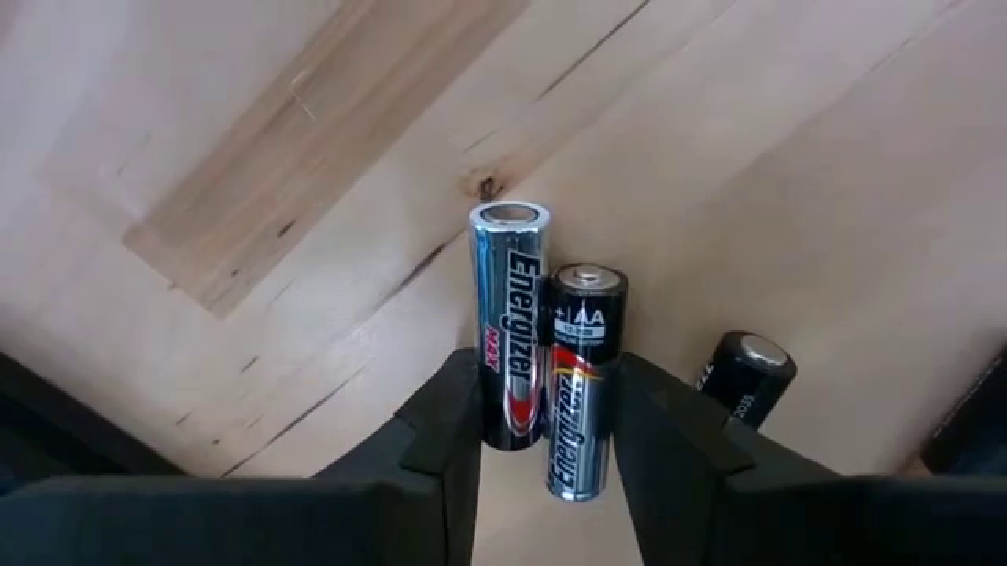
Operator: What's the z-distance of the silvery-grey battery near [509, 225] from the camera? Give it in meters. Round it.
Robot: 0.08 meters
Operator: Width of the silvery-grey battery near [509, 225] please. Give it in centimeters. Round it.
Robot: 1 centimeter
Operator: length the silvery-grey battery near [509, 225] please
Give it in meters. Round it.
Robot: 0.04 meters
